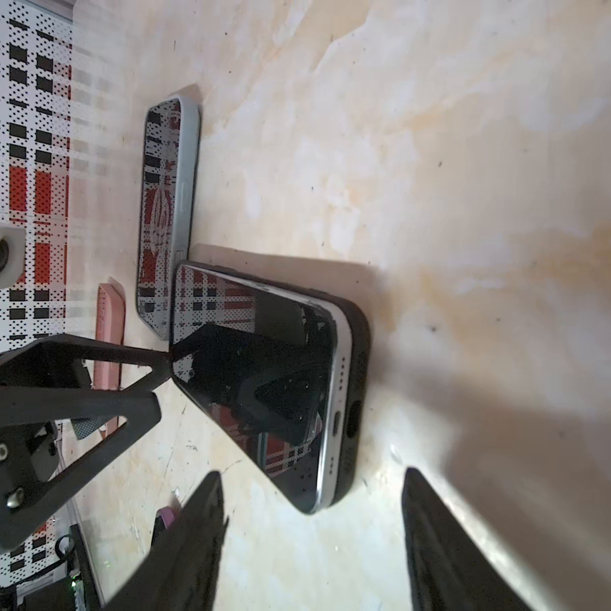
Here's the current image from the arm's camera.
Query: Exercise: find the lateral displacement from the fingertips to the black case at (x=360, y=370).
Result: Right: 0.8 inches.
Query: How much should the hand move up or down, in its own frame, to line up with the black case at (x=360, y=370)?
Result: Up: 0.6 inches.
Query: How far in front of the end effector tip, along its axis, is the black case at (x=360, y=370)?
Result: About 1.3 inches.
